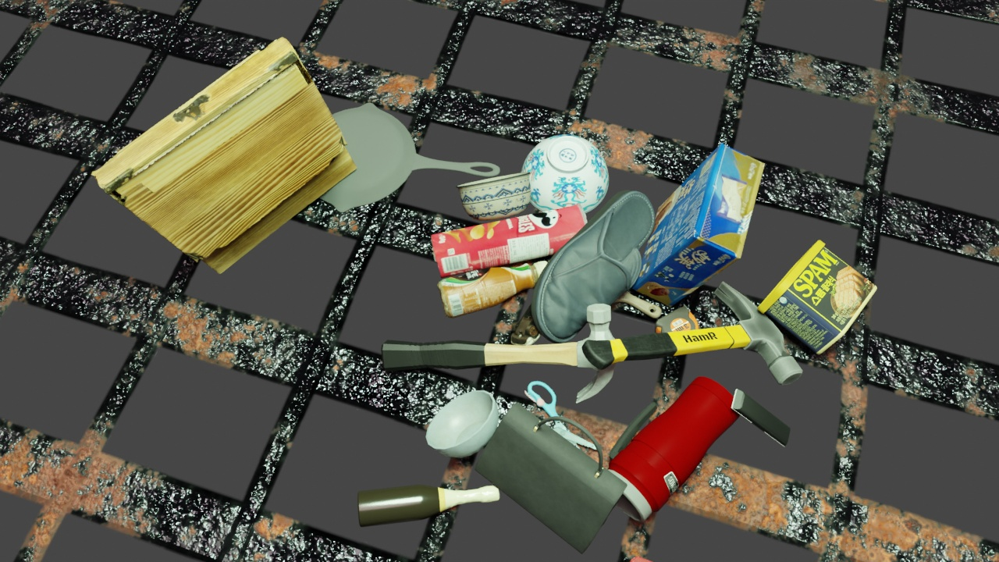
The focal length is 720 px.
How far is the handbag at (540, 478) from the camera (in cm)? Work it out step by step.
Opposite edges: (492, 436), (605, 520)
True size across the view ≈ 17.3 cm
Apparent size = √((605 − 492)² + (520 − 436)²) = 141 px
Depth = focal length × true size ÷ apparent size = 720 × 17.3 ÷ 141 = 88.3 cm
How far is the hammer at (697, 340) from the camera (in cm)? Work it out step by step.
Opposite edges: (582, 348), (802, 368)
True size across the view ≈ 29.8 cm
Apparent size = √((802 − 582)² + (368 − 348)²) = 221 px
Depth = focal length × true size ÷ apparent size = 720 × 29.8 ÷ 221 = 97.1 cm
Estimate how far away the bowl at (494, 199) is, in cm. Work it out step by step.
Opposite edges: (461, 204), (530, 190)
True size across the view ≈ 10.8 cm
Apparent size = √((530 − 461)² + (204 − 190)²) = 70 px
Depth = focal length × true size ÷ apparent size = 720 × 10.8 ÷ 70 = 111.1 cm
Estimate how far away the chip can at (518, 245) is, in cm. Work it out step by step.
Opposite edges: (433, 257), (584, 225)
True size across the view ≈ 23.3 cm
Apparent size = √((584 − 433)² + (257 − 225)²) = 154 px
Depth = focal length × true size ÷ apparent size = 720 × 23.3 ÷ 154 = 108.9 cm
